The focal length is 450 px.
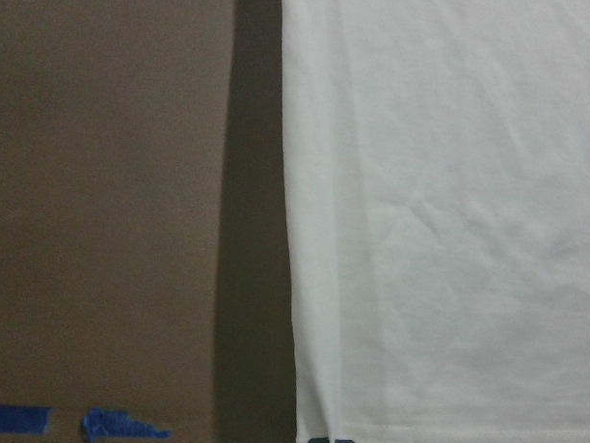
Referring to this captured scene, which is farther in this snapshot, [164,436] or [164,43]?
[164,43]

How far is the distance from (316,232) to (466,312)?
8.6 centimetres

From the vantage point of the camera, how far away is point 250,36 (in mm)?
209

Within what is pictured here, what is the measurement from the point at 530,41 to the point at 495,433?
204 mm

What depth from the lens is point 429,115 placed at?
0.735ft

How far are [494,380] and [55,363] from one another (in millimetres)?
194

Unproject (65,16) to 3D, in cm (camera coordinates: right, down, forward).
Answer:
(-9.8, -8.7, 19.3)

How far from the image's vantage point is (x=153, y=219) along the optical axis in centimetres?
19.0

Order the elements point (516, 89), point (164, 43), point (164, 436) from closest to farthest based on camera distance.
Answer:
point (164, 436)
point (164, 43)
point (516, 89)

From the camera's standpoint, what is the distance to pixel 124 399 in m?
0.179

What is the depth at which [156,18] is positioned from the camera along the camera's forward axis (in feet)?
0.660

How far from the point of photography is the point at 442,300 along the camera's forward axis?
0.699 feet

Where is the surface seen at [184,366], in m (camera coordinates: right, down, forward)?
(-0.045, 0.060, 0.185)

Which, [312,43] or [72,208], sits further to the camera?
[312,43]

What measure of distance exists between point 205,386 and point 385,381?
80 millimetres

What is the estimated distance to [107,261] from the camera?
184mm

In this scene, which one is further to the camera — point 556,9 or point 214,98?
point 556,9

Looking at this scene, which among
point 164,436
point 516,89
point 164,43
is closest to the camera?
point 164,436

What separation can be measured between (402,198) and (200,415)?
132 millimetres

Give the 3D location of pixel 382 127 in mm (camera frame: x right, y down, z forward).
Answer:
(42, -45, 218)

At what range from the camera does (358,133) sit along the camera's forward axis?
215 millimetres

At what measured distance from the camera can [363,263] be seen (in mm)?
207

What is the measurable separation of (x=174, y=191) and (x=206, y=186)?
0.014m
